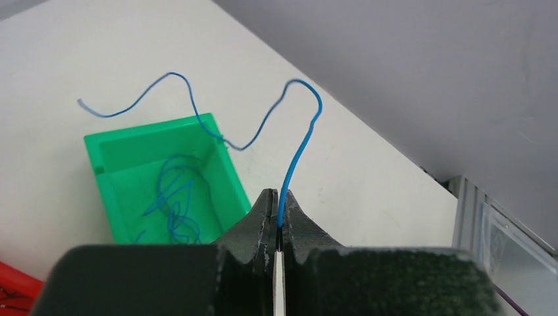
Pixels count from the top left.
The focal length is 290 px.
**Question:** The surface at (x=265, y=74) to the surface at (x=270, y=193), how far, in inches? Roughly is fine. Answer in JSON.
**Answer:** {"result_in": 15}

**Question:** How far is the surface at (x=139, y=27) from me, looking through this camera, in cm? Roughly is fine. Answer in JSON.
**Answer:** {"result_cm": 41}

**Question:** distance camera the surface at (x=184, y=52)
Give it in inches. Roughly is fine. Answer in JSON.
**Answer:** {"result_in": 17}

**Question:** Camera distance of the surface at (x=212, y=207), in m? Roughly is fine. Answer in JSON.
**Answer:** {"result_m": 0.34}

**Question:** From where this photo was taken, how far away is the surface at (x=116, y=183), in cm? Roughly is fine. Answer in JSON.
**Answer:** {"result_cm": 31}

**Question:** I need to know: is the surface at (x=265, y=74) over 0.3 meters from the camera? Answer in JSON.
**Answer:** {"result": true}

